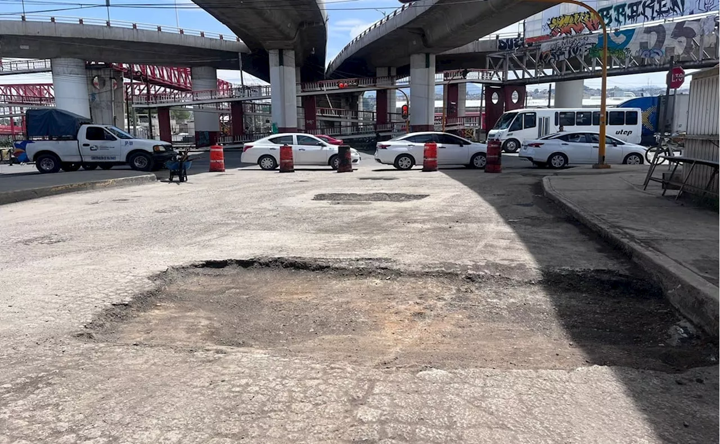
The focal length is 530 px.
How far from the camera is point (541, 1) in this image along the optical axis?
58.3ft

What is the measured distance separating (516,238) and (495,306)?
2708 mm

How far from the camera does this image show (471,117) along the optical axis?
5222 centimetres

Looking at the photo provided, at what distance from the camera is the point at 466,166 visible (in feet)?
68.9

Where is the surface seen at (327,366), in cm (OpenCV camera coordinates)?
(-22, 95, 352)

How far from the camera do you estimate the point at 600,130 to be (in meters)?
18.3

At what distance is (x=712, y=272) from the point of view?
5.09 meters

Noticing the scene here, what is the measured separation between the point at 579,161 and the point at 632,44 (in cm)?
2644

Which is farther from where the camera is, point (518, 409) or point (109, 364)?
point (109, 364)

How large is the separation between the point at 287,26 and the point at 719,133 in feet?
102

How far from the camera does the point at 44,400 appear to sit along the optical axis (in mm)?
3088

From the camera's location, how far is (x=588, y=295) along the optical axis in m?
5.11

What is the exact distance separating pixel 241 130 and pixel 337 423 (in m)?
54.8

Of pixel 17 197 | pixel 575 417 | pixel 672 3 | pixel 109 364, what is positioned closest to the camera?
pixel 575 417

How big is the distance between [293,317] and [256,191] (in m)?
9.27

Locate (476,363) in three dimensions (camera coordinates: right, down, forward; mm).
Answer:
(794, 960, 3615)

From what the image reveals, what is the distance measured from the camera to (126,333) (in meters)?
4.17

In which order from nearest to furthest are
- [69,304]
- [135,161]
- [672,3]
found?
[69,304] → [135,161] → [672,3]

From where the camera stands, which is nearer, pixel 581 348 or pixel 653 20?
pixel 581 348

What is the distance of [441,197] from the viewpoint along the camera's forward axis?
1172 cm

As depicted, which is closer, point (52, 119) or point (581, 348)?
point (581, 348)

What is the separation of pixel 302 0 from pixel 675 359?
100 feet

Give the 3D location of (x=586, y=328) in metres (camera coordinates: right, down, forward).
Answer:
(1.83, 0.87, 4.30)
